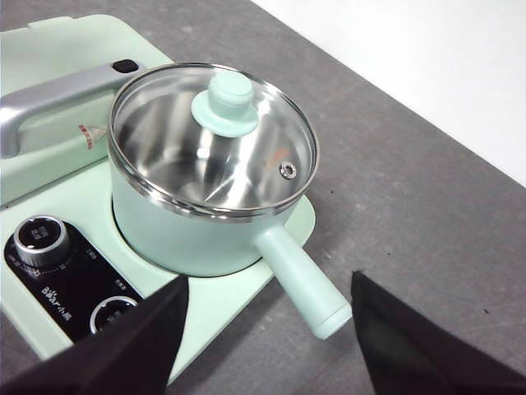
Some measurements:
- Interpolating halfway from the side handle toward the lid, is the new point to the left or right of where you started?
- Left.
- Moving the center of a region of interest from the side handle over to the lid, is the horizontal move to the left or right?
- Left.
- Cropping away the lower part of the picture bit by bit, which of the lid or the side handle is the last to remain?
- The lid.
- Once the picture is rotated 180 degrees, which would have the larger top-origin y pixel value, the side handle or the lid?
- The lid.
